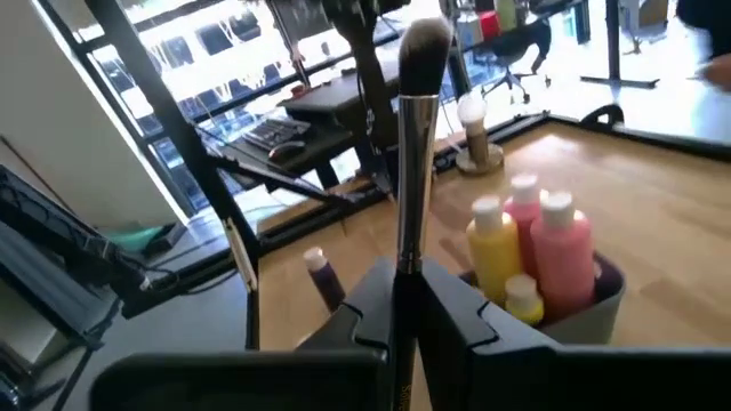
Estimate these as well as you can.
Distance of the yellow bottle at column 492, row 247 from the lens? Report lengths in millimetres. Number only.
351
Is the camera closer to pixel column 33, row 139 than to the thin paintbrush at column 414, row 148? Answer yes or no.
no
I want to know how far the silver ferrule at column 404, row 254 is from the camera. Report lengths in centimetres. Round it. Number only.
9
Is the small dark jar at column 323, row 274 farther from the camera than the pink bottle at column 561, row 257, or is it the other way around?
small dark jar
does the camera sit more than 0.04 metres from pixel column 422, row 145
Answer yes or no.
yes
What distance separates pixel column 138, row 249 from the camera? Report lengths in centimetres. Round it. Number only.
322
